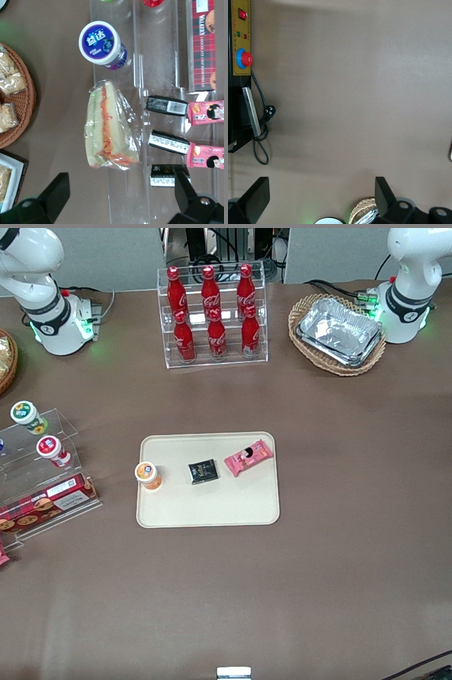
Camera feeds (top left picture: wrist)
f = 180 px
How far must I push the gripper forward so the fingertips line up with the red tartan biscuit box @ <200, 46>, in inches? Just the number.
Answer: 7.9
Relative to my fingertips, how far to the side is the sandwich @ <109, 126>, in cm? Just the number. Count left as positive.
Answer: 2.7
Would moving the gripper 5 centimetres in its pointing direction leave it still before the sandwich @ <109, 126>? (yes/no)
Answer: Yes
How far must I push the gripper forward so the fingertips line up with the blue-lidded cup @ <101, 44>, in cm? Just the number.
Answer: 9.9
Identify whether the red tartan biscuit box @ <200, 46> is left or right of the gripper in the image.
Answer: right
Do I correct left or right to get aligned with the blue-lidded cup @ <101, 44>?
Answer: left
